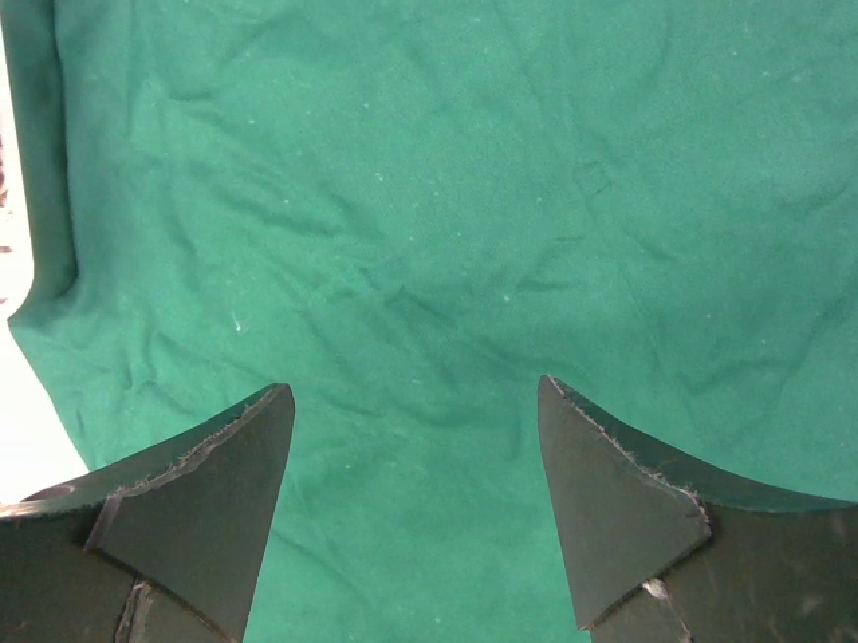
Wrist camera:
Input: Please estimate how far the green cloth at (406, 208) lies ahead of the gripper tips along its pointing axis.
[A] 4.6 inches
[B] 8.5 inches
Output: [A]
Input: Check whether the end effector's approach axis comes within 2 inches of the green cloth at (406, 208).
[A] Yes
[B] No
Output: [A]
